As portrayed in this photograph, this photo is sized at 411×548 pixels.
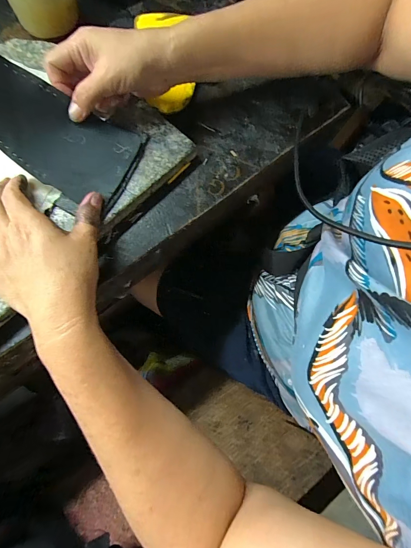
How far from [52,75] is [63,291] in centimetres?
20.3

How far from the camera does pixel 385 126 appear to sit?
13.56 inches

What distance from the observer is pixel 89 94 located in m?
0.25

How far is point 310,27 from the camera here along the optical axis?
243 millimetres

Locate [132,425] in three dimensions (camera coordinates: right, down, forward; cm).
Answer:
(-5.3, 10.5, 21.5)

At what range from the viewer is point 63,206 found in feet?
0.88

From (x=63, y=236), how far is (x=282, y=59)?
26.0 centimetres

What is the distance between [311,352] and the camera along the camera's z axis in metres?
0.23

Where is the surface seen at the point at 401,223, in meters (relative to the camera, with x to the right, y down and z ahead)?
(0.136, -0.037, 0.211)

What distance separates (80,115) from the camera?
10.28 inches

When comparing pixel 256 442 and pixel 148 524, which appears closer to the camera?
pixel 148 524

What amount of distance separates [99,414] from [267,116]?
0.34m

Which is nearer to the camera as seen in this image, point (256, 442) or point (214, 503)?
point (214, 503)

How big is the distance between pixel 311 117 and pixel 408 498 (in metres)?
0.35

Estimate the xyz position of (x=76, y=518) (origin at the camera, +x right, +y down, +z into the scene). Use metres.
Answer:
(-0.187, 0.347, 0.442)

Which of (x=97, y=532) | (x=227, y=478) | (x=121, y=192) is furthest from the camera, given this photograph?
(x=97, y=532)

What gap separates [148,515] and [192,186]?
276 mm

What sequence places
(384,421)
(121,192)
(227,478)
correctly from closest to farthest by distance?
(384,421) < (227,478) < (121,192)

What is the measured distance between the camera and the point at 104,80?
24.4 centimetres

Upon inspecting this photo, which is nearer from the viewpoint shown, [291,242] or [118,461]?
[118,461]

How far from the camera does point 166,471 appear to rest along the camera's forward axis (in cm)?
21.6

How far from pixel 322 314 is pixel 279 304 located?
4.80 inches

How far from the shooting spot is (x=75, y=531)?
1.444ft
